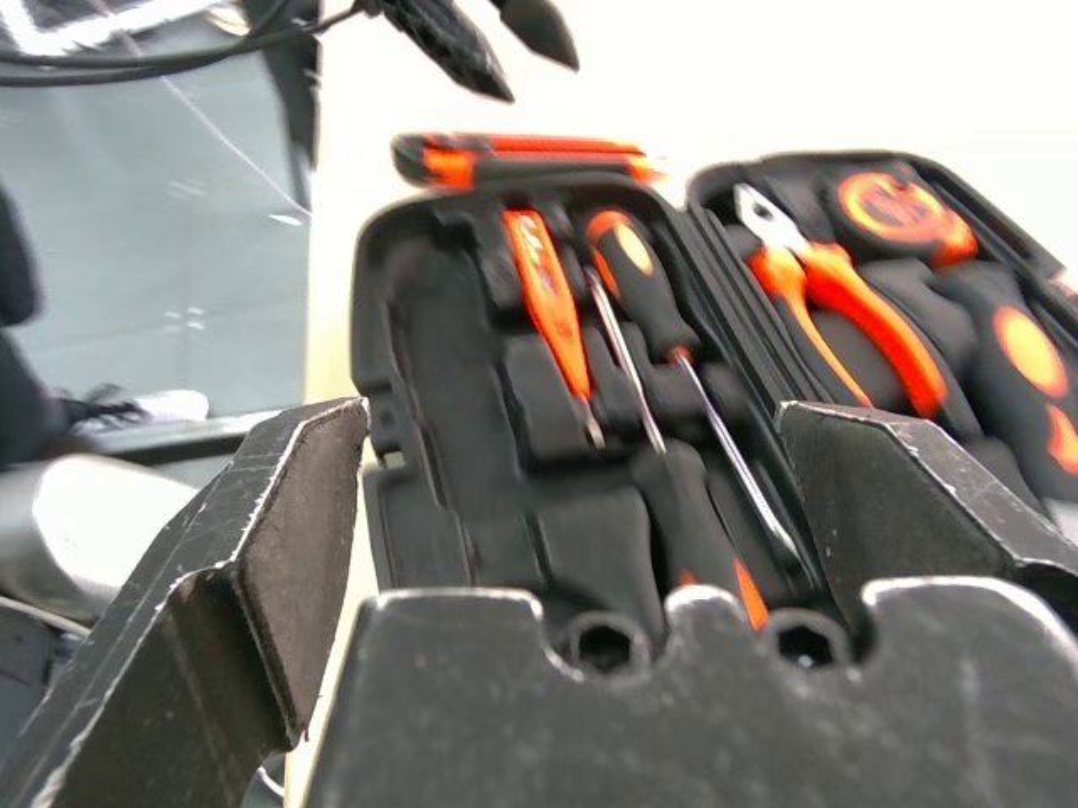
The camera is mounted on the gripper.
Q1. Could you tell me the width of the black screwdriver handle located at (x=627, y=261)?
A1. Roughly 0.022 metres.

